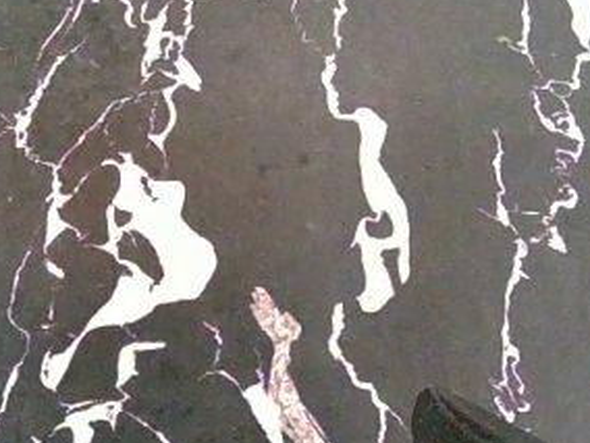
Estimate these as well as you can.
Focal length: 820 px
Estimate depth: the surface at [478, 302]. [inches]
From the lens, the surface at [478, 302] is about 7.7 in away.
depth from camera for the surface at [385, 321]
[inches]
The range from the camera to the surface at [385, 321] is 7.5 in.
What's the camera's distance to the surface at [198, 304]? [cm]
The surface at [198, 304] appears at a camera distance of 18.4 cm.
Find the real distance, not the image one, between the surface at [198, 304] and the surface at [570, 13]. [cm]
Between the surface at [198, 304] and the surface at [570, 13], the distance is 12.8 cm.
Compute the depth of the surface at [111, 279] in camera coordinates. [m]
The depth of the surface at [111, 279] is 0.184 m.
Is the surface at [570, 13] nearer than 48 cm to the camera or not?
yep
